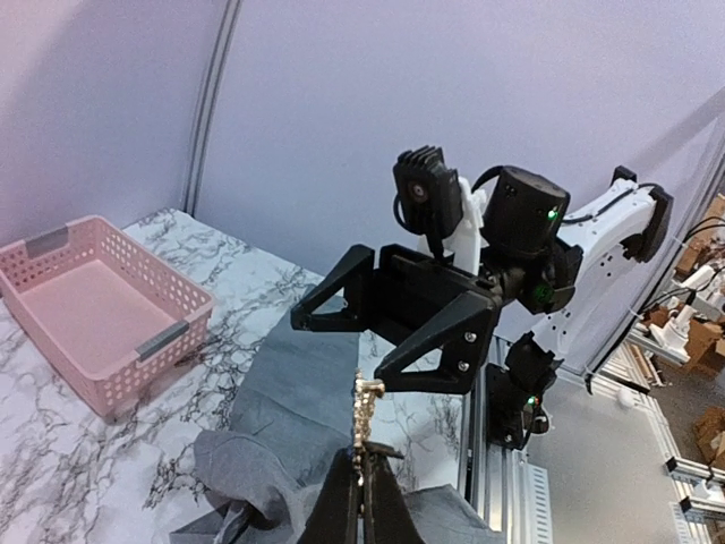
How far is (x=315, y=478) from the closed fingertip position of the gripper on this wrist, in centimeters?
35.1

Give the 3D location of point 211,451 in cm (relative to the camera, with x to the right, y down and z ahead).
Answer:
(-13.5, 16.9, 30.7)

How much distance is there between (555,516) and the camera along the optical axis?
17.01 inches

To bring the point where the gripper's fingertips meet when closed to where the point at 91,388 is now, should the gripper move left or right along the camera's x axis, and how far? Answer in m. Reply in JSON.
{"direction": "left", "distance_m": 0.276}

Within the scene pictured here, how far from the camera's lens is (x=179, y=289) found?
50.2cm

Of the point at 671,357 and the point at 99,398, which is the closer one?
the point at 99,398

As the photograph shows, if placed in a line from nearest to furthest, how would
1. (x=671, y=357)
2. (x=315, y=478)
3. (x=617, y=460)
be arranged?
1. (x=315, y=478)
2. (x=617, y=460)
3. (x=671, y=357)

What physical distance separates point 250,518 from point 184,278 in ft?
1.081

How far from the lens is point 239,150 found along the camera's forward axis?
785 mm

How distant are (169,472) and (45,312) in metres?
0.305

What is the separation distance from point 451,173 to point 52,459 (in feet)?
1.506

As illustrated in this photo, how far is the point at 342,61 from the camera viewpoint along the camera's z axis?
2.159 feet

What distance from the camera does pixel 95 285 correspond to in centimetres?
51.4

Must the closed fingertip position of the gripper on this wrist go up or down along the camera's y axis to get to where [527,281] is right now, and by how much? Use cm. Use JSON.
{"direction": "up", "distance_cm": 3.8}

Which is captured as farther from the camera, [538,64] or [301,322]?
[538,64]

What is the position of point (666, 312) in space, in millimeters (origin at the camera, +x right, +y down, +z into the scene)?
(1115, 168, 1090)

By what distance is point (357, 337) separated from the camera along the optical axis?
635mm

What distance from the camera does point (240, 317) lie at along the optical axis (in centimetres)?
58.8

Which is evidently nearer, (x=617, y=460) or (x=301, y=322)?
(x=301, y=322)

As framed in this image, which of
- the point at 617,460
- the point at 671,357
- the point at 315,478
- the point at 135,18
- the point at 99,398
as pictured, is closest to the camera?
the point at 99,398

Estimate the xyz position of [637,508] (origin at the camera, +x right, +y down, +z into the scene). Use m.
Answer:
(0.487, 0.424, 0.461)

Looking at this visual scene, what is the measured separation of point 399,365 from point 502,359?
24.36 inches

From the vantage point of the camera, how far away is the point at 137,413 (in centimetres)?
37.9

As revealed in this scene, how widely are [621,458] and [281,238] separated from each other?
2.808ft

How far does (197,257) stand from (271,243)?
207 millimetres

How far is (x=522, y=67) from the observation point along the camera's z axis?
1.895 feet

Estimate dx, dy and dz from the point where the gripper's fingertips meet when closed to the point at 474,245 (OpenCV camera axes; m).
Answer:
(0.076, -0.066, 0.156)
